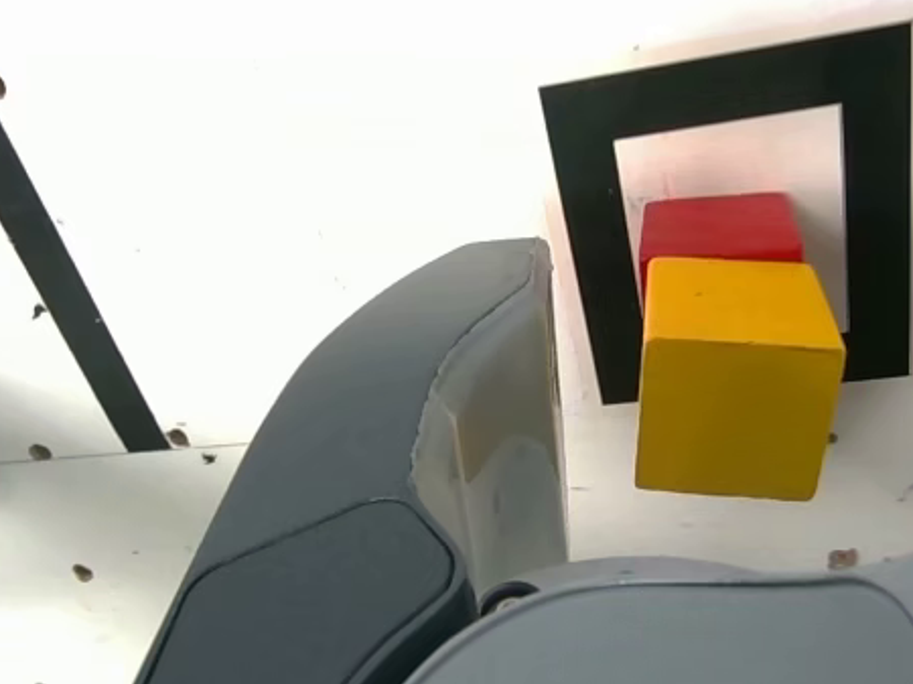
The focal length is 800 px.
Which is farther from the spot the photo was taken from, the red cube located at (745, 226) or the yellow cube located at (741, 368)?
the red cube
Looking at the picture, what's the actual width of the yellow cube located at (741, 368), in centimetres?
approximately 3.9 centimetres
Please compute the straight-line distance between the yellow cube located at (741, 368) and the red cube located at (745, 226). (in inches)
approximately 2.3 inches
